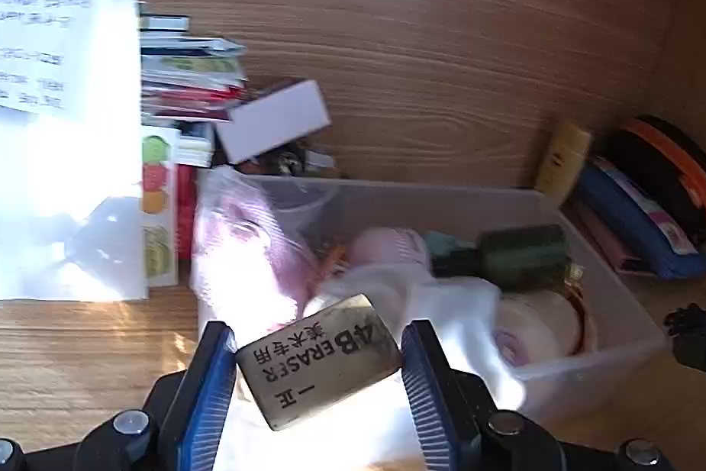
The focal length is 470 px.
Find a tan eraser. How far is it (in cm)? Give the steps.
Location: (318, 369)
Edge pixels: (247, 396), (386, 326)
Span in the image = √((386 - 247)² + (396 - 326)²) = 156 px
Real span ≈ 4.1 cm
Distance from the camera = focal length × real span / span in the image = 470 × 4.1 / 156 = 12.4 cm
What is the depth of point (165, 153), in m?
0.255
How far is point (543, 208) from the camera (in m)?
0.338
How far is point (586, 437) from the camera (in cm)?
24.3
